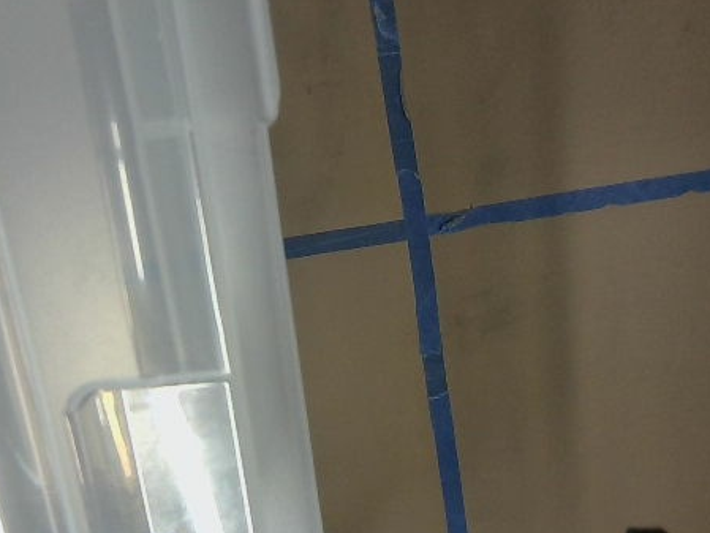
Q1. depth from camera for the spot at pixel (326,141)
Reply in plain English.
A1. 32.5 cm or so.

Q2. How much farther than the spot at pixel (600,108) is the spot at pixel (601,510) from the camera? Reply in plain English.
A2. Something like 5.0 cm.

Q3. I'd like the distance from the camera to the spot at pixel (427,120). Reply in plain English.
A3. 32.3 cm, roughly.

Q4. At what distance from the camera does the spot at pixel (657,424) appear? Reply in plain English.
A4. The depth is 36.0 cm.

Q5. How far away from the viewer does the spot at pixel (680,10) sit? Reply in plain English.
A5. Maybe 31.3 cm.

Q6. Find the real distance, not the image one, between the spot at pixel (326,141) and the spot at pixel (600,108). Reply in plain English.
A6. Close to 11.9 cm.

